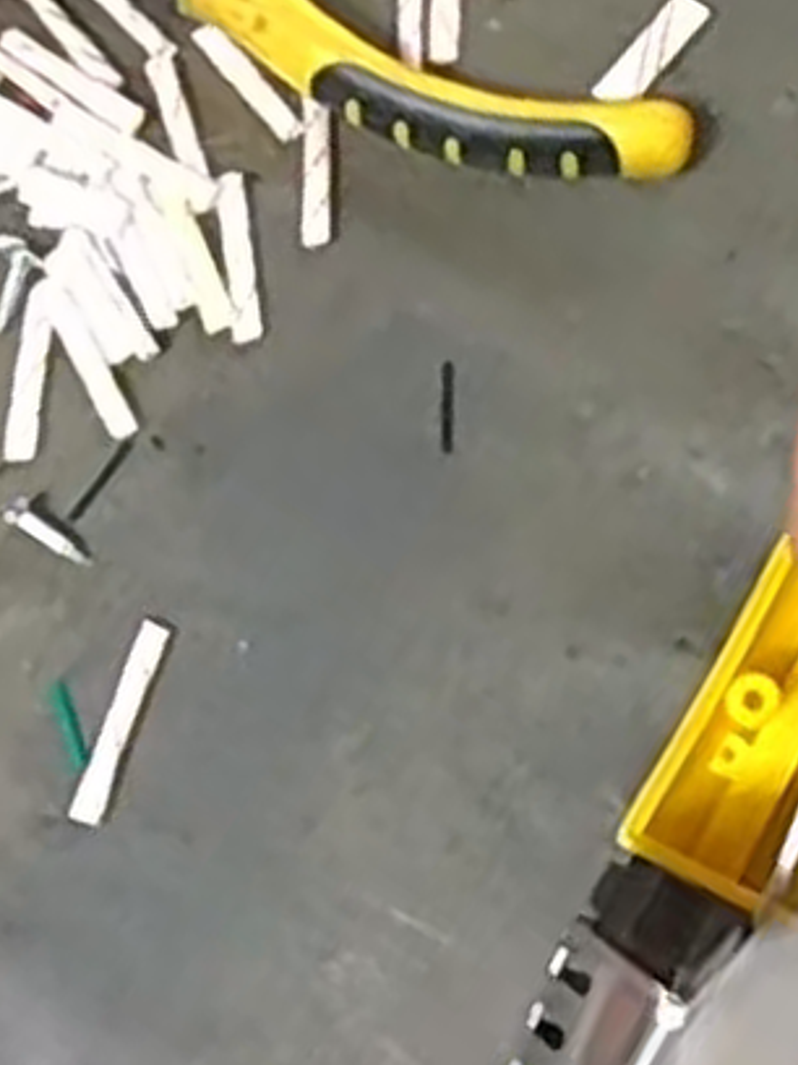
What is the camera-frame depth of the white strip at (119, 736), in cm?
26.5
